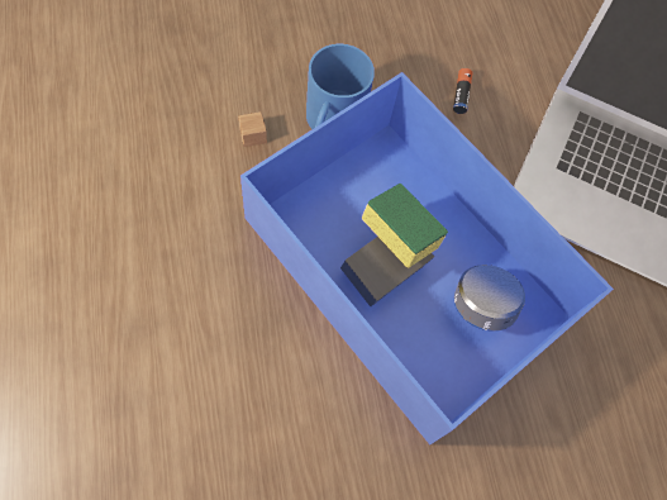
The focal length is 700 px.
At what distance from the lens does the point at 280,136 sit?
39.36 inches

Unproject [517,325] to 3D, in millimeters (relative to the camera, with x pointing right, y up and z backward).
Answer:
(240, -99, -911)

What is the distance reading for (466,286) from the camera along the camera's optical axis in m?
0.868

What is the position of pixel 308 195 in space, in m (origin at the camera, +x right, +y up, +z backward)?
(-0.035, 0.076, -0.963)

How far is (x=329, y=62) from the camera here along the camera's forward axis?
0.969m

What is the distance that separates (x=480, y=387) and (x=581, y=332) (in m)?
0.162

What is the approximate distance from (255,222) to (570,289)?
1.355 ft

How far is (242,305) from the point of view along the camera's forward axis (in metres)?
0.898

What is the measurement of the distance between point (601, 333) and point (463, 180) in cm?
27.2

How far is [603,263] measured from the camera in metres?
0.958

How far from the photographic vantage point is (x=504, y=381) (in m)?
0.761

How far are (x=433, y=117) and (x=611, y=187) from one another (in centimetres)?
29.4

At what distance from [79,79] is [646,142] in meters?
0.839

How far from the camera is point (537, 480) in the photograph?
840 millimetres

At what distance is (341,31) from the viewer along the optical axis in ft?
3.547

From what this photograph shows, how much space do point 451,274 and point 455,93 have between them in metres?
0.297

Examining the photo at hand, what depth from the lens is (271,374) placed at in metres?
0.867

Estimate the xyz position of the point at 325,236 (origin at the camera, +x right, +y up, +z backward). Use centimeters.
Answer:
(-1.0, 1.9, -94.1)
